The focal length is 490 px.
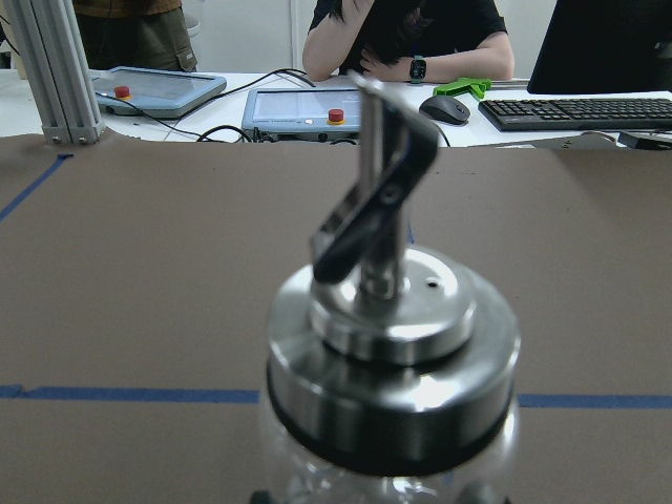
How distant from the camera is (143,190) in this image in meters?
0.53

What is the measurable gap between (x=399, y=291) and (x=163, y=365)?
223mm

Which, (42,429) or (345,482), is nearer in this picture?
(345,482)

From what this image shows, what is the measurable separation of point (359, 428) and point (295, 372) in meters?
0.03

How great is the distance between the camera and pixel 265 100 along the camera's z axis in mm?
994

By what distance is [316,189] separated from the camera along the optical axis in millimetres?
536

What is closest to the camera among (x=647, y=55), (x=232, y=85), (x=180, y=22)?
(x=647, y=55)

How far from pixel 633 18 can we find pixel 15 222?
31.59 inches

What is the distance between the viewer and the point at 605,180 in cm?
57.0

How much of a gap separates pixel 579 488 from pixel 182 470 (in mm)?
218

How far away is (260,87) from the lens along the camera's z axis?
1134 millimetres

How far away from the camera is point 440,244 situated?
45.5 cm

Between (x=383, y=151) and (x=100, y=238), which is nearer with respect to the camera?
(x=383, y=151)

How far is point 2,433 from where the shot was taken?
28.4cm

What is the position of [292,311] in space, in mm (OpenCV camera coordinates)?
(-16, 22, 177)

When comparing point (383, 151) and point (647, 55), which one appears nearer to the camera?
point (383, 151)

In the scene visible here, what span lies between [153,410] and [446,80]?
108.2 cm

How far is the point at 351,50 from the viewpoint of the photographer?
120.5 centimetres

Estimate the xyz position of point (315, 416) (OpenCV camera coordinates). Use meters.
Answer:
(-0.007, 0.053, 0.156)

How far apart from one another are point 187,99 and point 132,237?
0.63 meters

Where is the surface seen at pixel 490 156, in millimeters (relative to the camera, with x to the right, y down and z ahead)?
(195, -119, 616)

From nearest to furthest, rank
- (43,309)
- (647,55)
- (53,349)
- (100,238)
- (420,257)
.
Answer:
(420,257) → (53,349) → (43,309) → (100,238) → (647,55)

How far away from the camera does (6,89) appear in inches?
43.69
